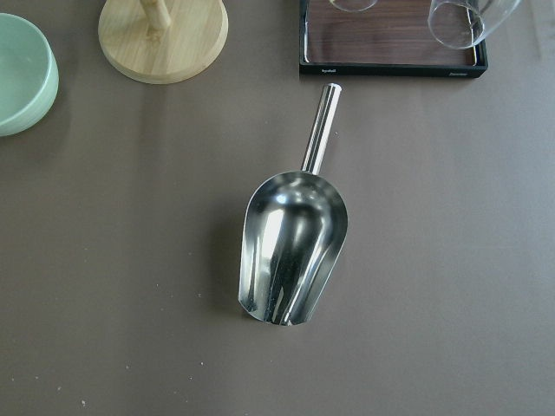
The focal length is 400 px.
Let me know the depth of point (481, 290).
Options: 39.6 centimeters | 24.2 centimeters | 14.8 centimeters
39.6 centimeters
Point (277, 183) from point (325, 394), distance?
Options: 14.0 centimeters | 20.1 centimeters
20.1 centimeters
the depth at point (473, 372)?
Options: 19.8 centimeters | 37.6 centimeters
37.6 centimeters
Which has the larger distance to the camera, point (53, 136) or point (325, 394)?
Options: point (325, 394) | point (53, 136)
point (53, 136)
